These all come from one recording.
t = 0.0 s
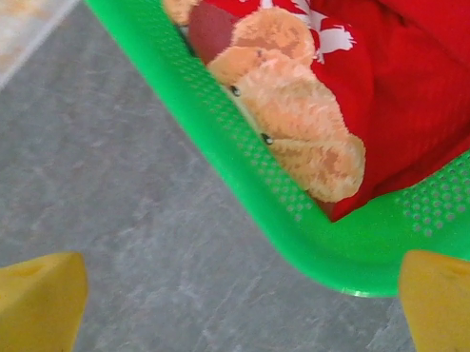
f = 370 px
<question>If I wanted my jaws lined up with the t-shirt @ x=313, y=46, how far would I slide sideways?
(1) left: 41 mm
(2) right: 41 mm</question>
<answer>2</answer>
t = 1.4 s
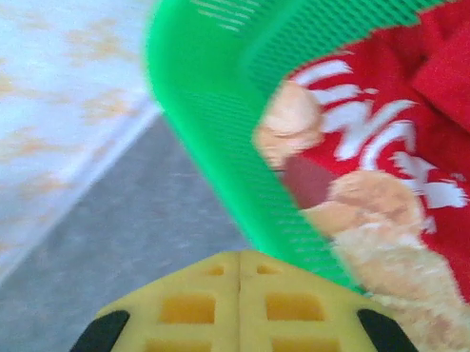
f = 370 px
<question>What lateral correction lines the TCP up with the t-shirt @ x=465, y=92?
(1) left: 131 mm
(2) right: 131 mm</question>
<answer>2</answer>
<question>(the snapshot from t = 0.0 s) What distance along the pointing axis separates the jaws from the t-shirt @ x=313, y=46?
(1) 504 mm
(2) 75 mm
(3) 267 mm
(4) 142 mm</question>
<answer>4</answer>
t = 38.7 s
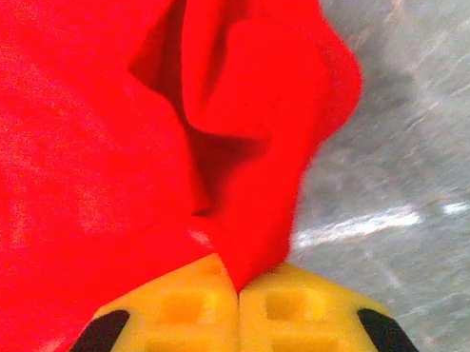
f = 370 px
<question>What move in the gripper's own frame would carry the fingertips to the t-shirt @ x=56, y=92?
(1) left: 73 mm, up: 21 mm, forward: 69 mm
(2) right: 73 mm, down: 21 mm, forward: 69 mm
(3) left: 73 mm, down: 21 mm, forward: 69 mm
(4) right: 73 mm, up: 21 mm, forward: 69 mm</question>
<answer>1</answer>
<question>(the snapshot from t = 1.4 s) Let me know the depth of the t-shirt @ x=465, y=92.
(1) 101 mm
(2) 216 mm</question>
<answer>2</answer>
